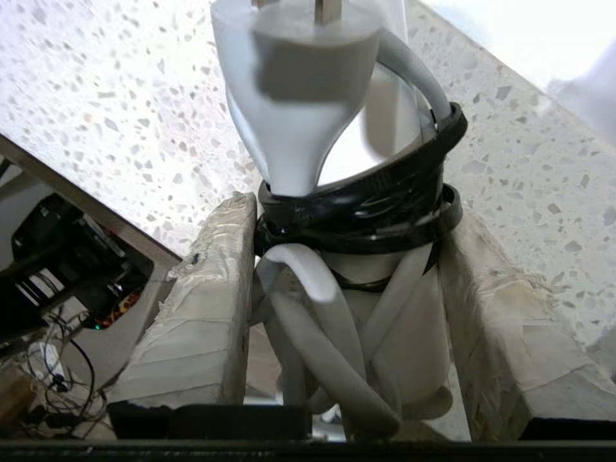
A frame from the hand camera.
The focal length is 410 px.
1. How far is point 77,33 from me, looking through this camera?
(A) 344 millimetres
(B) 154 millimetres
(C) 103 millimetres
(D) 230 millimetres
B
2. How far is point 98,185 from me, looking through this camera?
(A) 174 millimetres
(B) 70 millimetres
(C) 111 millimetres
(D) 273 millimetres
A
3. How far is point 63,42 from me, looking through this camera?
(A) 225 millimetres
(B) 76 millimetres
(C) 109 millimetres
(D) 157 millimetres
D
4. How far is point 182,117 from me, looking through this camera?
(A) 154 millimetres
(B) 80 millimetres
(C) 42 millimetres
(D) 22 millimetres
A
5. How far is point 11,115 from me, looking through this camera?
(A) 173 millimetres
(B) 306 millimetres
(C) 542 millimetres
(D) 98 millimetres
A
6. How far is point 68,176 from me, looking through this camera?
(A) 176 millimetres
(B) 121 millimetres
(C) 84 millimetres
A
